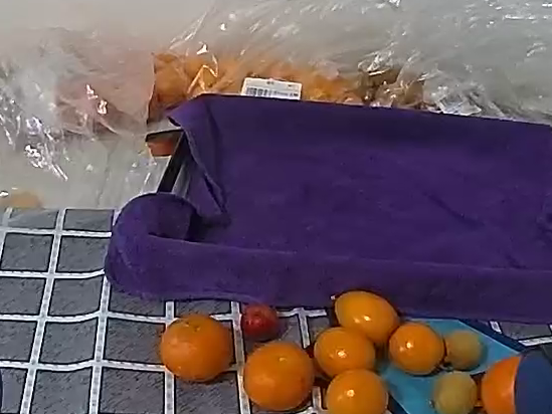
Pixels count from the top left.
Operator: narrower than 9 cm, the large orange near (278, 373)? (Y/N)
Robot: Y.
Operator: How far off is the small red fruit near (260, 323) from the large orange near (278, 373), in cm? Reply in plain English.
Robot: distance from the large orange near (278, 373) to the small red fruit near (260, 323) is roughly 4.6 cm
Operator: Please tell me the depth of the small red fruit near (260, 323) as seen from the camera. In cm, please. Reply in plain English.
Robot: Looking through the camera, the small red fruit near (260, 323) is about 36.2 cm away.
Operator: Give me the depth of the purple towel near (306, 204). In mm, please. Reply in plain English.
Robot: The distance between the lens and the purple towel near (306, 204) is 475 mm.
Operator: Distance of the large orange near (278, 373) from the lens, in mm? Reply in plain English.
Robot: The large orange near (278, 373) appears at a camera distance of 321 mm.
